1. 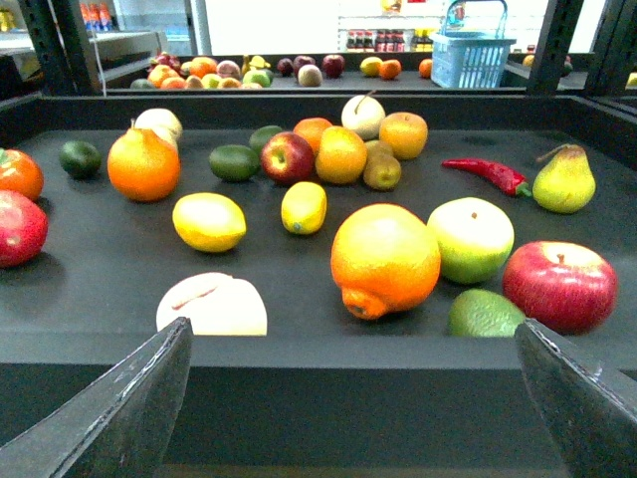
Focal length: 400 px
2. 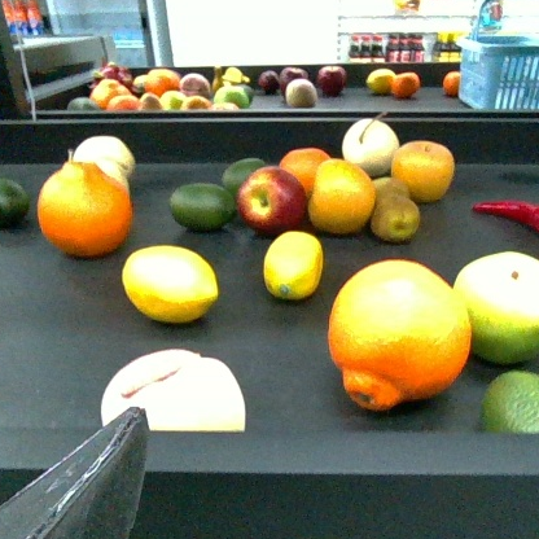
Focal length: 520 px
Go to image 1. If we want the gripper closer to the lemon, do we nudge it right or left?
left
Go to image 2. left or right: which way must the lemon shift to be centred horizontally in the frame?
right
